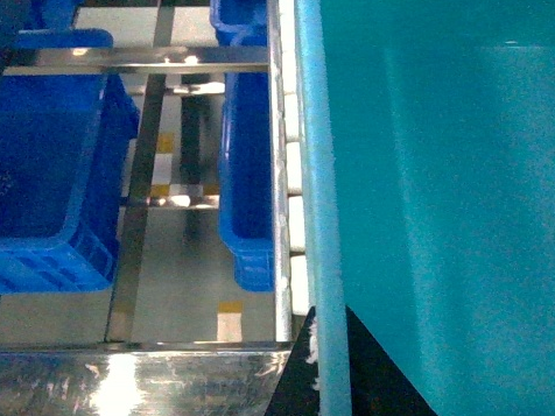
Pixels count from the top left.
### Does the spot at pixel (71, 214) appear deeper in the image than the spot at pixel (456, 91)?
yes

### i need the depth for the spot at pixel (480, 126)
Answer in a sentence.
The spot at pixel (480, 126) sits about 0.190 metres away.

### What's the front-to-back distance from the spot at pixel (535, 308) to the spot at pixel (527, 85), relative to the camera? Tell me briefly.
Around 0.026 metres, I think.

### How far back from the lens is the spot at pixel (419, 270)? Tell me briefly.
Maybe 0.174 metres.

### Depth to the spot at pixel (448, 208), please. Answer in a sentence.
I'd estimate 0.181 metres.

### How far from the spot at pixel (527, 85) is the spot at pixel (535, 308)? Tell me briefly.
Best guess: 0.092 metres.

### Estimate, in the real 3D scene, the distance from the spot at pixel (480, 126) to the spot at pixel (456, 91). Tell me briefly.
Just about 0.018 metres.

